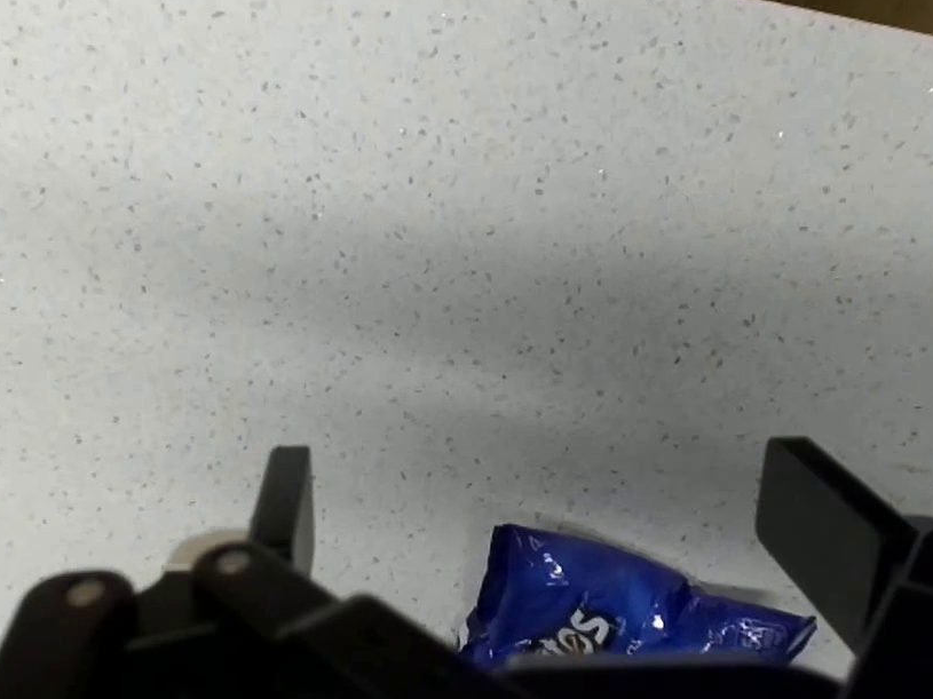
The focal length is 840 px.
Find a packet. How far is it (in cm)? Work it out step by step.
Position in the image: (600, 595)
Opposite edges: (479, 592), (805, 646)
Size in the image = √((805 − 479)² + (646 − 592)²) = 330 px
Real size ≈ 14.0 cm
Distance = focal length × real size / size in the image = 840 × 14.0 / 330 = 35.6 cm
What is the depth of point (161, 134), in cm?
31.6
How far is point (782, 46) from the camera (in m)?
0.29
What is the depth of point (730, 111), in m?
0.30
